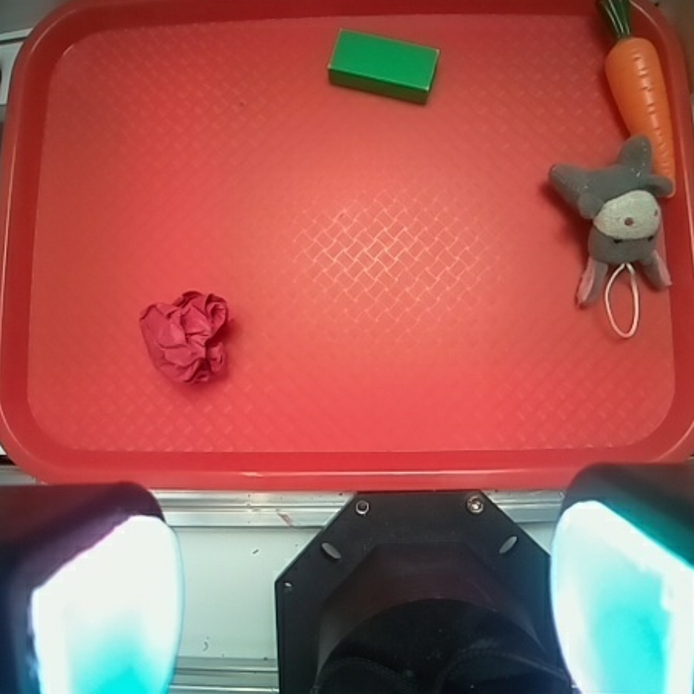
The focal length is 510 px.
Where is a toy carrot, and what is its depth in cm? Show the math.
Pixel: (639, 82)
Opposite edges: (612, 93), (664, 80)
Span in the image = sqrt((664 - 612)^2 + (93 - 80)^2) = 54 px
True span: about 3.4 cm
Depth = focal length * true span / span in the image = 510 * 3.4 / 54 = 32.1 cm
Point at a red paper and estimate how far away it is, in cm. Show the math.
Pixel: (185, 336)
Opposite edges: (184, 293), (184, 383)
Span in the image = 383 - 293 = 90 px
True span: about 5.4 cm
Depth = focal length * true span / span in the image = 510 * 5.4 / 90 = 30.6 cm
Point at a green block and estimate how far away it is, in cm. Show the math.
Pixel: (384, 65)
Opposite edges: (333, 54), (433, 77)
Span in the image = sqrt((433 - 333)^2 + (77 - 54)^2) = 103 px
True span: about 6.8 cm
Depth = focal length * true span / span in the image = 510 * 6.8 / 103 = 33.7 cm
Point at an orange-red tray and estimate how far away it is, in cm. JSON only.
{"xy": [372, 418], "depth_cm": 31.5}
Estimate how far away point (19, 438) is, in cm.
30.9
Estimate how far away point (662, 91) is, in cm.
31.2
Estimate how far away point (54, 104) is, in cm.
34.6
